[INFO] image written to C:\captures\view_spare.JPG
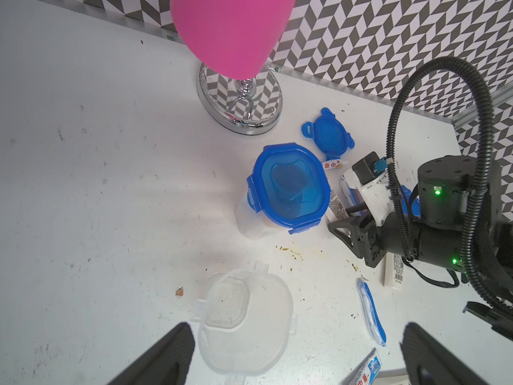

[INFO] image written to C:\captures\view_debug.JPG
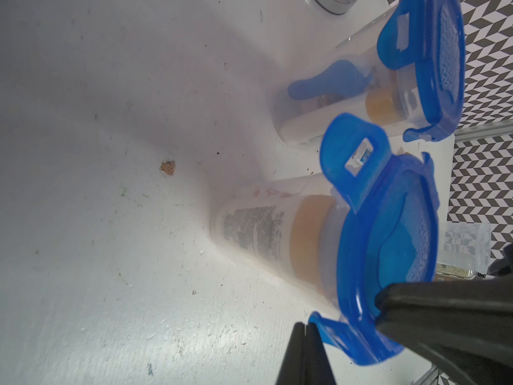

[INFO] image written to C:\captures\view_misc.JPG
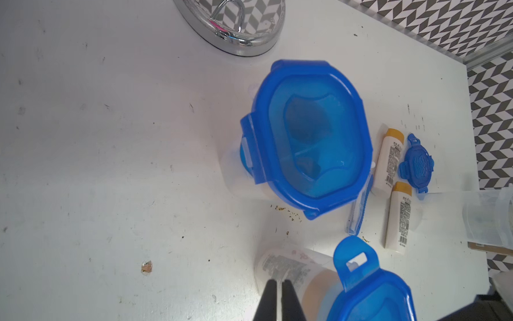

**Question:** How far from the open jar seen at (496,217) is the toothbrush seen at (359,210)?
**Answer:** 17.5 centimetres

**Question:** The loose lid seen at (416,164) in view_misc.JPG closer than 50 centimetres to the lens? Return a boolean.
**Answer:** true

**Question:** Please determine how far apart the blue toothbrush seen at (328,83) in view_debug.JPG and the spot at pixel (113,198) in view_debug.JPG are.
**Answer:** 17.5 centimetres

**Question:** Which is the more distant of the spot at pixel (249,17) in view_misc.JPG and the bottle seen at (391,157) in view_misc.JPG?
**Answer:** the bottle seen at (391,157) in view_misc.JPG

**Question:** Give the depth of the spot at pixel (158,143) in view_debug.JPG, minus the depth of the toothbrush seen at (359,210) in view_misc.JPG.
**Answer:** -12.6 centimetres

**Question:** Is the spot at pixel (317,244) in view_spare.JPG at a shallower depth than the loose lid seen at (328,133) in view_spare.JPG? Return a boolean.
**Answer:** true

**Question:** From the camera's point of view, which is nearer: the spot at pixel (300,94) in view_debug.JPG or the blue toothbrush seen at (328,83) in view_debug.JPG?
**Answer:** the blue toothbrush seen at (328,83) in view_debug.JPG

